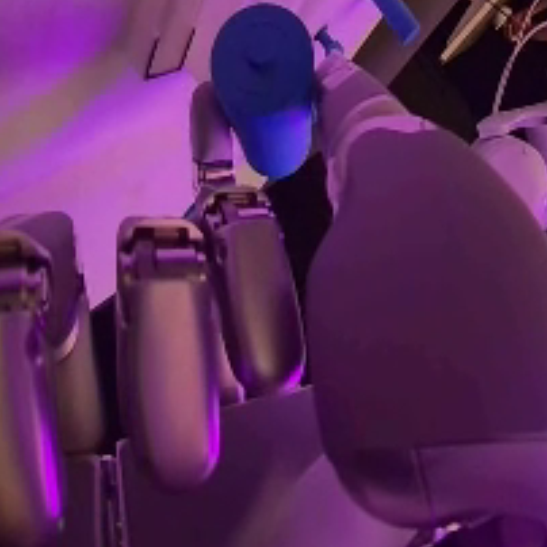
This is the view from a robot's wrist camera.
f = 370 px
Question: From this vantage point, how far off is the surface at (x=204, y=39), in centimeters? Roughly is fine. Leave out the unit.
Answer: 13

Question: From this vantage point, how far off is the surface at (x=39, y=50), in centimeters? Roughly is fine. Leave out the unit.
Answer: 9

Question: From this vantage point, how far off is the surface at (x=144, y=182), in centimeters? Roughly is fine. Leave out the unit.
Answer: 22

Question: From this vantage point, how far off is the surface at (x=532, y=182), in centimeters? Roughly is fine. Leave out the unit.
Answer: 27

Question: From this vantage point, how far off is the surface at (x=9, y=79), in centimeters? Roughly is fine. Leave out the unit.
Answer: 9

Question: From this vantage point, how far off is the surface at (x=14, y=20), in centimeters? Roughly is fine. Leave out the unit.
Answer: 8

